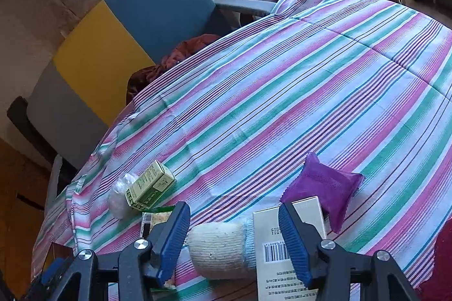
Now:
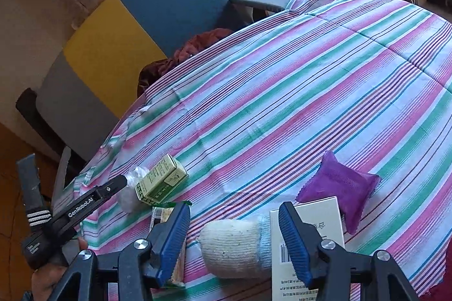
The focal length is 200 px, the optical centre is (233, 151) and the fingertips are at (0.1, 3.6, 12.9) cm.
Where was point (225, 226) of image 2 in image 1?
[211, 228]
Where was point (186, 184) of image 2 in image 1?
[174, 189]
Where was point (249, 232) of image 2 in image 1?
[235, 233]
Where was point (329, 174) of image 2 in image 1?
[311, 175]
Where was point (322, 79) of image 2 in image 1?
[305, 82]
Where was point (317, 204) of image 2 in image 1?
[299, 204]
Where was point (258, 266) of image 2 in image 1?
[244, 266]
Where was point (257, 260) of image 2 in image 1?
[243, 261]
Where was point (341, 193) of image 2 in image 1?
[324, 193]
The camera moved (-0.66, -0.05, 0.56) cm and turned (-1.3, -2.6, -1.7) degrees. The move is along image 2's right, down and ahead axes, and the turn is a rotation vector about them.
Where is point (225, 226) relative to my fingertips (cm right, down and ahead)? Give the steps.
Match in image 1: (211, 228)
Lens distortion: small
Without the rotation = (211, 228) rotated by (1.3, 2.6, 1.7) degrees = (218, 222)
Disparity in x = 218 - 225 = -7 px, too small to triangulate
Estimated depth ≈ 16.2 cm
Right of the camera ≈ -0.7 cm
Down from the camera ≈ 6.3 cm
Offset = (right, down, depth) - fingertips = (-0.7, 6.3, 16.2) - (0.1, 3.6, 12.9) = (-0.8, 2.7, 3.3) cm
Is that point where the fingertips would close? no
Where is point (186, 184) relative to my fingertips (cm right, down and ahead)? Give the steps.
Match in image 1: (174, 189)
Lens distortion: small
Without the rotation = (174, 189) rotated by (1.3, 2.6, 1.7) degrees = (183, 182)
Disparity in x = 183 - 186 = -3 px, too small to triangulate
Estimated depth ≈ 25.8 cm
Right of the camera ≈ -6.4 cm
Down from the camera ≈ 4.4 cm
Offset = (right, down, depth) - fingertips = (-6.4, 4.4, 25.8) - (0.1, 3.6, 12.9) = (-6.5, 0.8, 12.9) cm
Is that point where the fingertips would close? no
